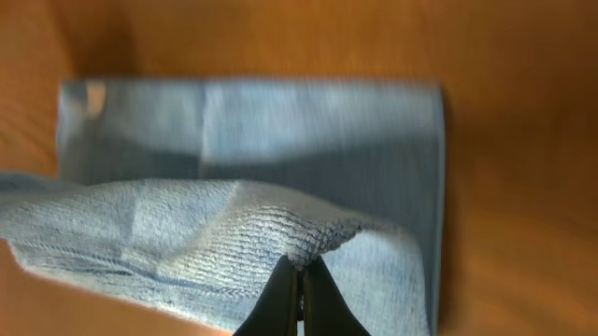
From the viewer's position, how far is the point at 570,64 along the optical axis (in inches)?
5.24

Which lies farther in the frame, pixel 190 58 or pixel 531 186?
pixel 190 58

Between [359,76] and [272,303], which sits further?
[359,76]

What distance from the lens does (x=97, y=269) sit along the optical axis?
8.48 inches

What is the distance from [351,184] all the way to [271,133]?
0.058m

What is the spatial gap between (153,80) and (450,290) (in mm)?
231

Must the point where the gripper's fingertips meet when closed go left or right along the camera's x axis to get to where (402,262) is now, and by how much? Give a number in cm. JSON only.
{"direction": "right", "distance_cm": 5.6}

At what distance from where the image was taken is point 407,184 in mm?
157

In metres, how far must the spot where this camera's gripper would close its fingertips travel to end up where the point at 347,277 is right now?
0.081

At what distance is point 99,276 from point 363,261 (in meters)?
0.189

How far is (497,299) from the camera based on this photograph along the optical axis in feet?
0.469

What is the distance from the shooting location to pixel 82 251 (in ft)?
0.693

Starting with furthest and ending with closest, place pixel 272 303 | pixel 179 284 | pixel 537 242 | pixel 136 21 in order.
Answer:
pixel 136 21 → pixel 179 284 → pixel 537 242 → pixel 272 303

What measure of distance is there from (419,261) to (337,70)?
0.112m

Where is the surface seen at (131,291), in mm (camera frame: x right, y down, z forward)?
(-118, 89, 214)

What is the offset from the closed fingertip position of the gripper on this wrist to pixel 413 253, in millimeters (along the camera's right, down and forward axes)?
(61, 10, 62)

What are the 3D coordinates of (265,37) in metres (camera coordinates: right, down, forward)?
(-0.019, -0.080, 0.188)

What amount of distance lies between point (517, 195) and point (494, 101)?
46 millimetres

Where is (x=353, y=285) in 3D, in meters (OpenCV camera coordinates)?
(0.031, 0.065, 0.166)

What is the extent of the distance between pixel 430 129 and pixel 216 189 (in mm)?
129

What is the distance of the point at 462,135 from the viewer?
0.149m

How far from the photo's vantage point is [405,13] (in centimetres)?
15.8

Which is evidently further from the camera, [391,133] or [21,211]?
[21,211]

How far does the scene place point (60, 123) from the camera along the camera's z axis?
0.848 feet

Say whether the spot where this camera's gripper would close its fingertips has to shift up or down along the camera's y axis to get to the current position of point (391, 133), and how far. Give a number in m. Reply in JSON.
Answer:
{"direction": "up", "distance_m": 0.052}

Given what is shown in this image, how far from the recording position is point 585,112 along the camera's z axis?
13.1cm

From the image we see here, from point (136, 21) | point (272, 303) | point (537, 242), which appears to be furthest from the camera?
point (136, 21)
